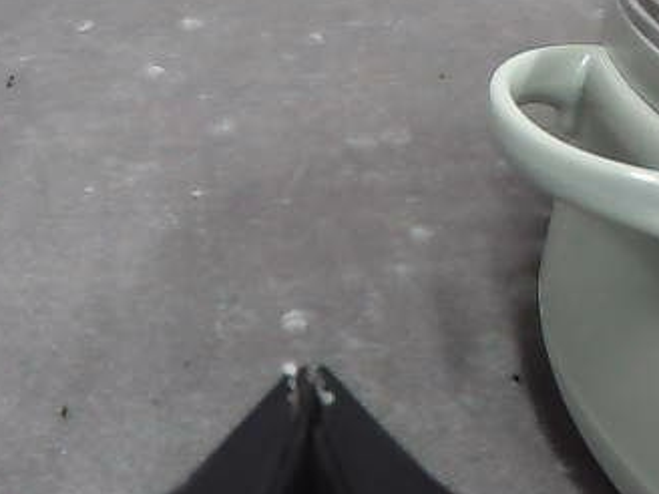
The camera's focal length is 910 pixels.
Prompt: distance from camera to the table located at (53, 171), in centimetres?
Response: 41.5cm, roughly.

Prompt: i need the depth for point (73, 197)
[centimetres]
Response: Maybe 39.7cm.

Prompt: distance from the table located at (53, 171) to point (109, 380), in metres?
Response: I get 0.146m.

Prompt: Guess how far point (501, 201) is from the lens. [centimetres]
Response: About 39.4cm from the camera.

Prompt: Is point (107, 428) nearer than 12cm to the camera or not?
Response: no

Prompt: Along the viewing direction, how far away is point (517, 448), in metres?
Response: Point (517, 448) sits about 0.282m away.

